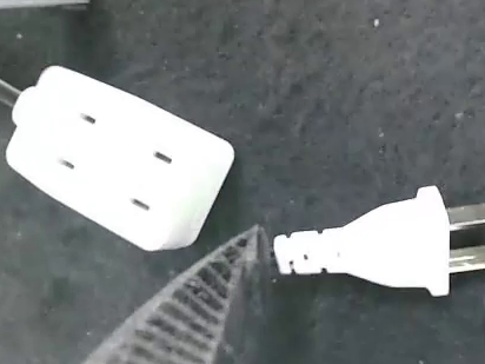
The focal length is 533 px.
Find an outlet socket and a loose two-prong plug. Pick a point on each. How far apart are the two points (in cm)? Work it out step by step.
Outlet socket: pixel (122, 171), depth ~ 12.1 cm
Loose two-prong plug: pixel (411, 239), depth ~ 11.8 cm
Difference in the image plane ~ 6.6 cm
Depth difference = 12.1 - 11.8 = 0.3 cm
Total distance = sqrt(difference in the image plane**2 + depth difference**2) = sqrt(6.6**2 + 0.3**2) = 6.6 cm
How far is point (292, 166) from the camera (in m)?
0.135
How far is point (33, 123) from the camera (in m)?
0.128
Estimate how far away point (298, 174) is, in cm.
13.5
